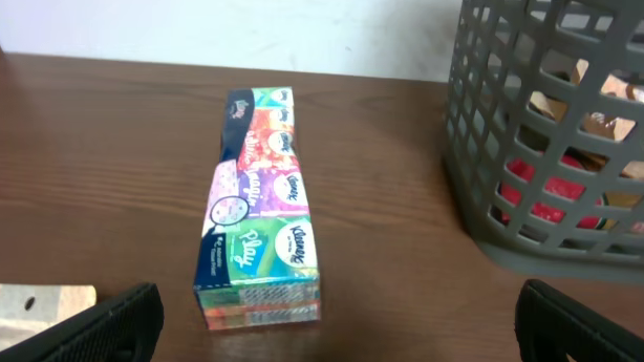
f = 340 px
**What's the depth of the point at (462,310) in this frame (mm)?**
247

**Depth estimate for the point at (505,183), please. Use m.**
0.235

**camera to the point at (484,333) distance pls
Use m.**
0.233

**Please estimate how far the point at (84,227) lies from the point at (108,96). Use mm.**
267

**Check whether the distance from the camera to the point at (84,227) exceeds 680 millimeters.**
No.

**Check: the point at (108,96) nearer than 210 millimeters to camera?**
No.

